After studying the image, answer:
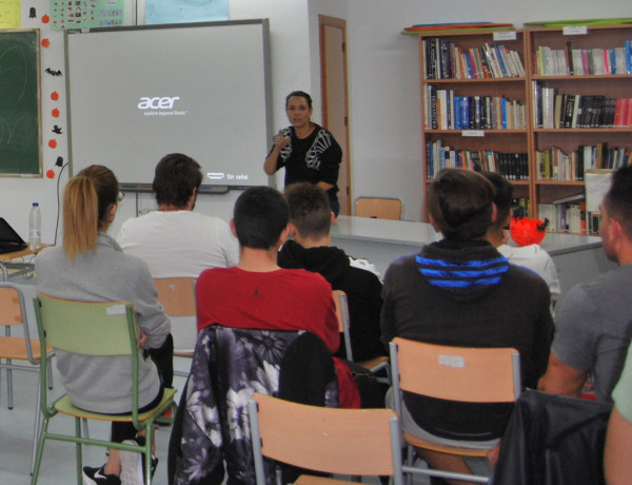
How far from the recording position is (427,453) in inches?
98.3

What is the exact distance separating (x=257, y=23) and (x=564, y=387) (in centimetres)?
486

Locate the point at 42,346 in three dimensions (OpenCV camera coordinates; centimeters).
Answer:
(-90, 34, 280)

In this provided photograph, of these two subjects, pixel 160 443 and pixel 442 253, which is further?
pixel 160 443

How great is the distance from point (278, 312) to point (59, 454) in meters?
1.67

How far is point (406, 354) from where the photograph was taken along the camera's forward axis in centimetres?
228

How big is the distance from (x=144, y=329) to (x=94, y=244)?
329mm

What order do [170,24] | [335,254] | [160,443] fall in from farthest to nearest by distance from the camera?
[170,24] > [160,443] > [335,254]

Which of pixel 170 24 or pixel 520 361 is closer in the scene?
pixel 520 361

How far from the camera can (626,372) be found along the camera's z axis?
3.96 ft

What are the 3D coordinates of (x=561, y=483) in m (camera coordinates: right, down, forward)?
(0.40, 0.39, 1.38)

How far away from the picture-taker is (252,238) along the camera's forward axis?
7.48 ft

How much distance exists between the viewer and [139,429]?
2.71 meters

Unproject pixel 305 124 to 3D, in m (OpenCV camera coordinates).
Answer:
(-0.06, -0.74, 5.36)

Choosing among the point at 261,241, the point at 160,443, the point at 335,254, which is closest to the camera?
the point at 261,241

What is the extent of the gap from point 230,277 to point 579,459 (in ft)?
3.75

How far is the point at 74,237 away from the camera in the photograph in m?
2.62

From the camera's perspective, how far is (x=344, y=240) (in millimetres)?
4805

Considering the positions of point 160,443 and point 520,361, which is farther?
point 160,443

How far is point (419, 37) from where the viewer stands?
21.5 feet

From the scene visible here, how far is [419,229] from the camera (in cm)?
480

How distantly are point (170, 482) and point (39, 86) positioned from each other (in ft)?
17.9

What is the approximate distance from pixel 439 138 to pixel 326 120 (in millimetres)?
1004
